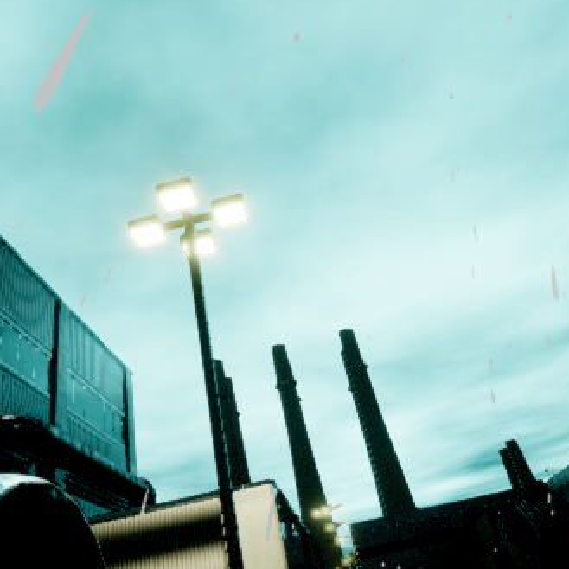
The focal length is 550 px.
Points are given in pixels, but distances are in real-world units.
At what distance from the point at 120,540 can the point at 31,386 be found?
10.3m

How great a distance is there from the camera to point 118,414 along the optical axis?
2769 cm

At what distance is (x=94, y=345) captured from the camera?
2595 centimetres

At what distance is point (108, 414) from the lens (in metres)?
26.4

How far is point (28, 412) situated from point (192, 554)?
1073 cm

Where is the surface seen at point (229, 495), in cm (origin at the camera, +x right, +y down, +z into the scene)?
(-90, 310, 880)

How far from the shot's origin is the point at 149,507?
1057cm

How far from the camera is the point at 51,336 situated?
2137cm

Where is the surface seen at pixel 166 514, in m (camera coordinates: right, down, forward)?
(-2.25, 4.16, 10.76)

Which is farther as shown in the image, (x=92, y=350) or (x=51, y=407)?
(x=92, y=350)

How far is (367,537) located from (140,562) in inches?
2420

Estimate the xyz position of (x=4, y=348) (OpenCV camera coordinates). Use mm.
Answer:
(-9315, 2039, 17921)

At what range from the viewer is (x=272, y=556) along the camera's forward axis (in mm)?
10098

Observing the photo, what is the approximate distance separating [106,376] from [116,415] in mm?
2161

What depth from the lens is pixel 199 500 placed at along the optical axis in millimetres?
10724

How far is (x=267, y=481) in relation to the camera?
34.7ft

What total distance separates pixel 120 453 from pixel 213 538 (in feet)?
58.2

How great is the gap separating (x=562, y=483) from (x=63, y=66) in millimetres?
70810

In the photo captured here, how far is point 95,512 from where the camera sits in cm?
2263
